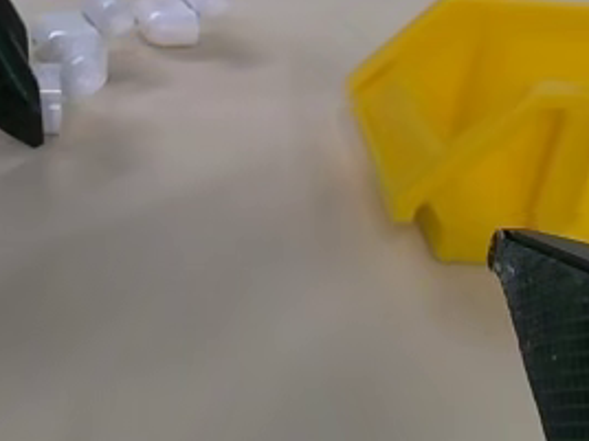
pixel 234,139 rearward offset from pixel 462,163 (millimetres) = 94
pixel 370,209 depth value (millimetres) = 370
depth reading for pixel 71,82 (millimetres) = 414
farther from lens, pixel 308,238 or pixel 297,128 = pixel 297,128
Distance (pixel 234,139, pixel 370,209) (millimetres) = 78
measured depth of pixel 115,82 (millimetres) = 444
direct distance pixel 71,82–pixel 297,128 (millimetres) = 113
